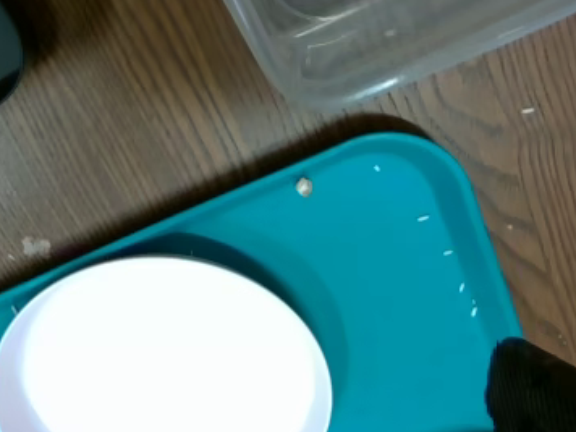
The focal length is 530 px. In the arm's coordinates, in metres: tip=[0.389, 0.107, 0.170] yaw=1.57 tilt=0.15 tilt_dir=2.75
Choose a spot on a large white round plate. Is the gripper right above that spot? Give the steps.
Large white round plate: at (160, 366)
Spot straight below the gripper: (219, 129)
Gap right in the picture: about -0.034 m
Gap up in the picture: about -0.137 m
Picture right, in the arm's axes = (cos(yaw), sin(yaw)) = (cos(1.57), sin(1.57)) = (0.001, 1.000)
Picture up, in the arm's axes = (-sin(yaw), cos(yaw)) = (-1.000, 0.001)
Move = gap right * picture right + gap up * picture up = -0.034 * (0.001, 1.000) + (-0.137) * (-1.000, 0.001) = (0.137, -0.034) m
New position = tip + move = (0.389, 0.107) + (0.137, -0.034) = (0.526, 0.073) m
Distance to move = sqrt(0.137^2 + (-0.034)^2) = 0.141 m
Lined up (within 0.02 m)? 0.141 >= 0.02, so no
